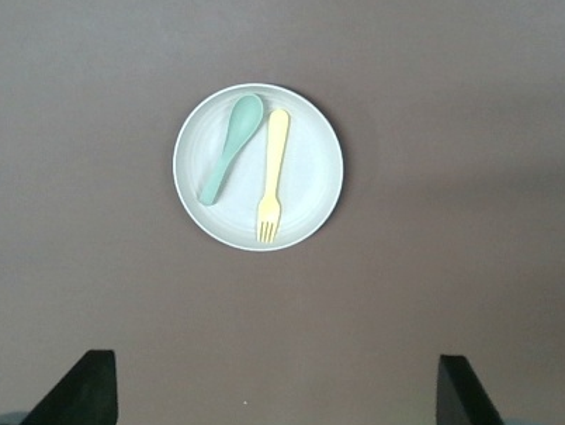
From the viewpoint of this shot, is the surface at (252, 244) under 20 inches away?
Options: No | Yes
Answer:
No
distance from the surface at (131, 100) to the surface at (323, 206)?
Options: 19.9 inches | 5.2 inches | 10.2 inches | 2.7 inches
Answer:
10.2 inches
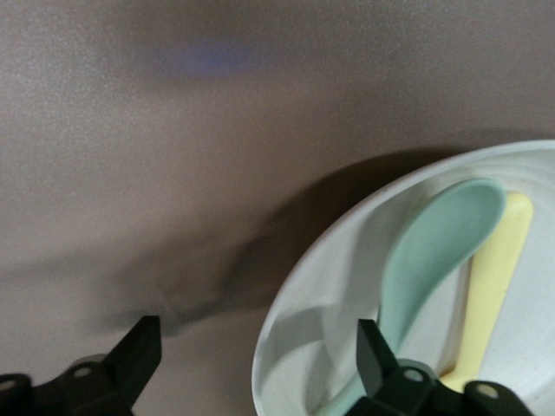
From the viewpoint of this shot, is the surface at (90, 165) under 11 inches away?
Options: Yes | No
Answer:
Yes
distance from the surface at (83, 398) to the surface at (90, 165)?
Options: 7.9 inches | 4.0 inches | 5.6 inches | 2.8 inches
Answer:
2.8 inches
